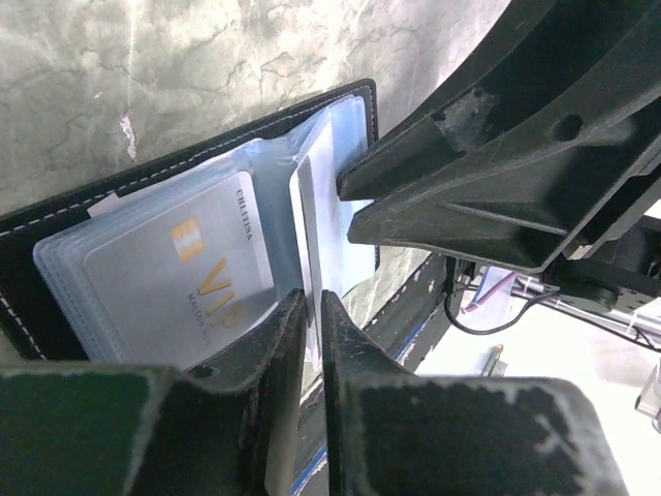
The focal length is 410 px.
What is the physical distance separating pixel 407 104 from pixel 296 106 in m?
0.093

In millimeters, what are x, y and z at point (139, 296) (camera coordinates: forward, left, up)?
(106, 50, -12)

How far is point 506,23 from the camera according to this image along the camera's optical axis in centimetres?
14.5

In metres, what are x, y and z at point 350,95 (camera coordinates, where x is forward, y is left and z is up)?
(0.169, -0.009, 0.065)

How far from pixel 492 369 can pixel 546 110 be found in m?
0.746

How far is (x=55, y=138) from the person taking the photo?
9.1 cm

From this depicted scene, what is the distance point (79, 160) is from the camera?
0.315 ft

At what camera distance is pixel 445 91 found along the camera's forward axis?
0.155 metres

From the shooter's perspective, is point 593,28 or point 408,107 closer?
point 593,28

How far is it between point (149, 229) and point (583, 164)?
0.456 feet

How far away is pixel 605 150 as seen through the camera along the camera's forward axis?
129 mm

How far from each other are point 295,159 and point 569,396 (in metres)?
0.110

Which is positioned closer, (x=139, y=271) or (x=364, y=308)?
(x=139, y=271)

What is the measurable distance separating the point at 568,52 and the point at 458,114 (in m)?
0.042

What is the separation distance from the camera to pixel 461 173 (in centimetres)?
13.4

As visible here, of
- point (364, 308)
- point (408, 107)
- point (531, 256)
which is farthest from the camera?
point (364, 308)

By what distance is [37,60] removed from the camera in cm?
8.4

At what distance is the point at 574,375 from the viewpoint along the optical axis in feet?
3.079

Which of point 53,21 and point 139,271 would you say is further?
point 139,271

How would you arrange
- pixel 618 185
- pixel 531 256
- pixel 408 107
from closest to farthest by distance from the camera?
1. pixel 618 185
2. pixel 531 256
3. pixel 408 107

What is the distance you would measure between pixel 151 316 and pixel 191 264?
1.8 cm

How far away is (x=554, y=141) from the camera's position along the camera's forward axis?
0.392 feet

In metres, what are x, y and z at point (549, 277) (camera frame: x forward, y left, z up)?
(0.369, -0.202, -0.025)
